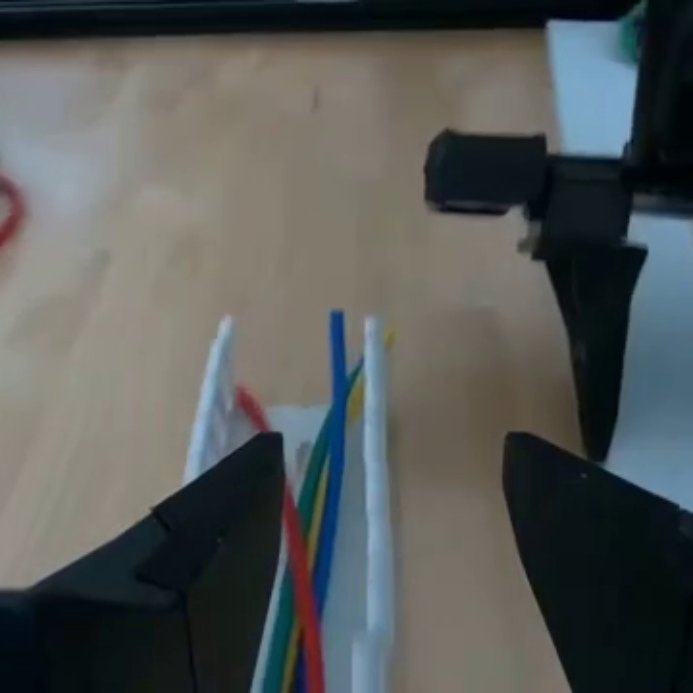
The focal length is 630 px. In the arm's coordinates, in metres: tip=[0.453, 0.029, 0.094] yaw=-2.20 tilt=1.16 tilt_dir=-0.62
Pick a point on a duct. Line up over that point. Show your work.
Duct: at (370, 484)
Where the gripper would land: (394, 653)
Gap right in the image ≈ -0.005 m
Gap up in the image ≈ 0.049 m
Image right, in the arm's axes = (cos(yaw), sin(yaw)) = (cos(-2.20), sin(-2.20)) = (-0.589, -0.808)
Image up, in the arm's axes = (-sin(yaw), cos(yaw)) = (0.808, -0.589)
Move = gap right × image right + gap up × image up = -0.005 × (-0.589, -0.808) + 0.049 × (0.808, -0.589) = (0.043, -0.025) m
New position = tip + move = (0.453, 0.029) + (0.043, -0.025) = (0.496, 0.004) m
Length of the move = √(0.043² + (-0.025)²) = 0.050 m
Lined up before the move (within 0.02 m)? 0.050 ≥ 0.02, so no
